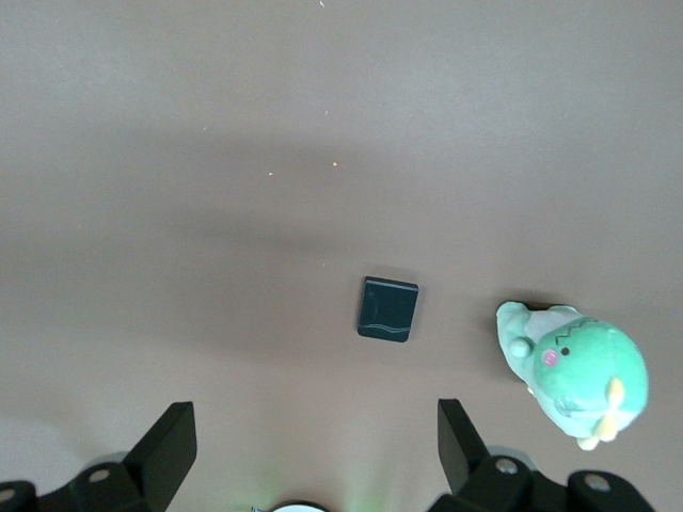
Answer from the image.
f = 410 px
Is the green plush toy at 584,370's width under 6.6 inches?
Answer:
yes
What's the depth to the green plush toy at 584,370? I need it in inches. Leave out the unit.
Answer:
15
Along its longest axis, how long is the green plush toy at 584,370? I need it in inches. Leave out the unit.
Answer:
7
